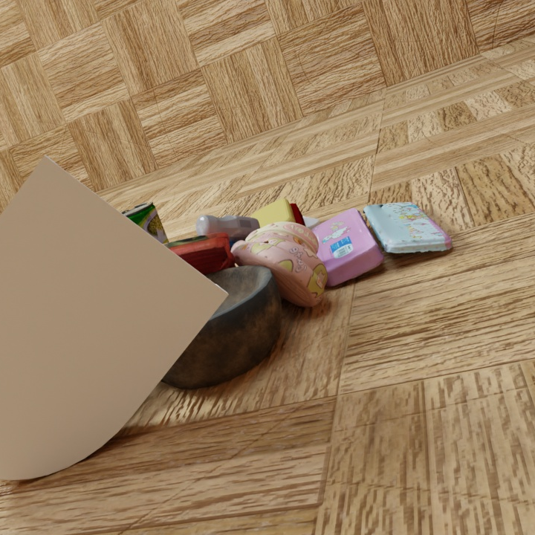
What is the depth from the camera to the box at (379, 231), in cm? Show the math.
Opposite edges: (319, 257), (433, 220)
Physical span across the view ~ 14.8 cm
Span in the image = sqrt((433 - 319)**2 + (257 - 220)**2) = 120 px
Focal length ~ 680 px
Distance from the camera = focal length * physical span / span in the image = 680 * 14.8 / 120 = 83.9 cm
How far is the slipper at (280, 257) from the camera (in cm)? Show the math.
Opposite edges: (236, 241), (318, 303)
Physical span across the view ~ 11.7 cm
Span in the image = sqrt((318 - 236)**2 + (303 - 241)**2) = 103 px
Distance from the camera = focal length * physical span / span in the image = 680 * 11.7 / 103 = 77.2 cm
